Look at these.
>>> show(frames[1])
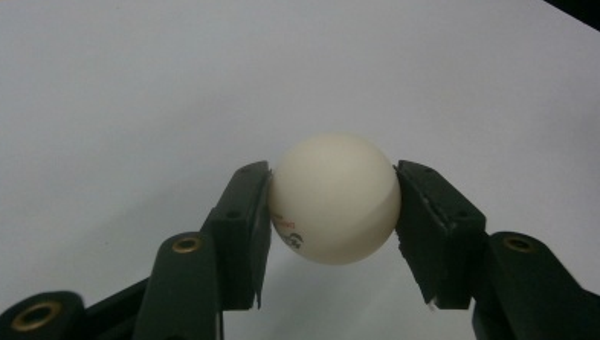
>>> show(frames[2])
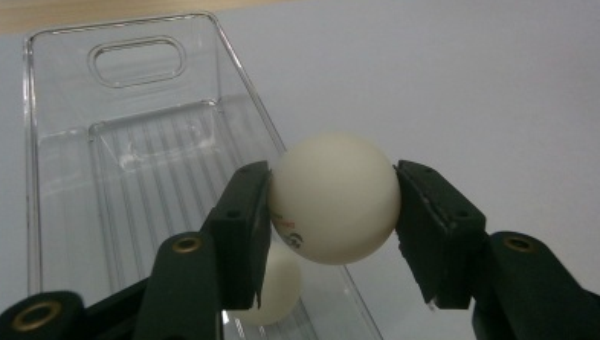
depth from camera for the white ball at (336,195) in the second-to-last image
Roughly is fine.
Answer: 0.07 metres.
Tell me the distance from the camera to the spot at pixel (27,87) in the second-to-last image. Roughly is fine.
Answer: 0.19 metres.
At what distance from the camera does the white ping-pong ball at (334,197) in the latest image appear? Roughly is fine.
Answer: 0.07 metres.
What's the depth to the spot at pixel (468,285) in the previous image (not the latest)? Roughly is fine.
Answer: 0.07 metres.
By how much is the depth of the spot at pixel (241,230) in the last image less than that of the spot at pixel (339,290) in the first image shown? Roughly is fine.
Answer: 0.08 metres.
